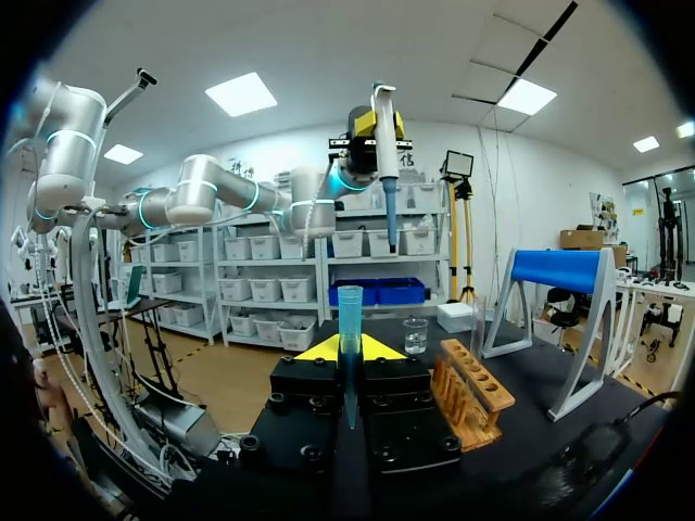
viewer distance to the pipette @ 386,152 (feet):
0.8
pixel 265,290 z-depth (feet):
6.9
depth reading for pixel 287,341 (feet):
6.4
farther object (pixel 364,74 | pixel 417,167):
pixel 417,167
